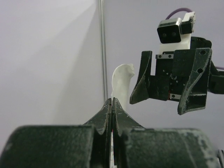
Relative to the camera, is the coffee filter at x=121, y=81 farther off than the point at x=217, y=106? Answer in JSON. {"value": false}
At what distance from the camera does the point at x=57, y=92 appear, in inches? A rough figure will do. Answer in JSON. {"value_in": 27}
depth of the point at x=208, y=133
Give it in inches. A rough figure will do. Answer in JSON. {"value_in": 30}
